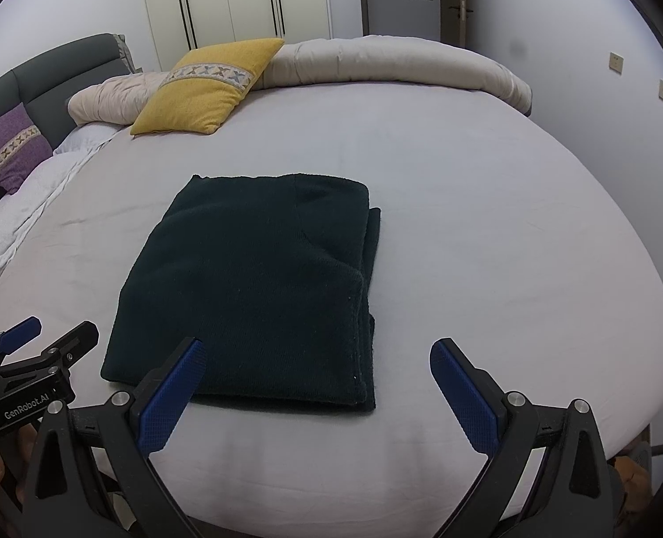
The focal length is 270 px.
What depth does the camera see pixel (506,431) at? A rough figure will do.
Estimated at 5 cm.
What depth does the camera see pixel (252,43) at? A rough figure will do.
Estimated at 44 cm.
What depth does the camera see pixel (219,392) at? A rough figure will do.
Estimated at 15 cm.
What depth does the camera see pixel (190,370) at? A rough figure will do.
Estimated at 10 cm.
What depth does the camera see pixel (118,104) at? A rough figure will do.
Estimated at 63 cm.
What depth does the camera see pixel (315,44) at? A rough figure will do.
Estimated at 52 cm.
